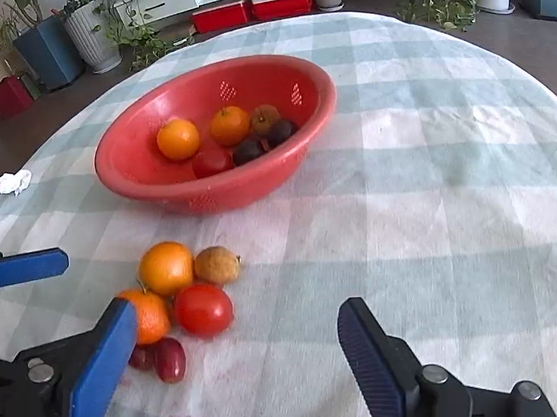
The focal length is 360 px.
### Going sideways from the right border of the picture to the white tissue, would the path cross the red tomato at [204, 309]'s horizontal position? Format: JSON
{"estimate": "yes"}

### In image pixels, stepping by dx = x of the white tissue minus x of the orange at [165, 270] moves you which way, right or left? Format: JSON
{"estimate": "left"}

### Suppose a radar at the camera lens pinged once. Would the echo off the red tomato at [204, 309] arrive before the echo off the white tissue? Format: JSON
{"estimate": "yes"}

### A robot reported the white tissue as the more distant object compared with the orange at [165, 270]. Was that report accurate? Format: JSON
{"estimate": "yes"}

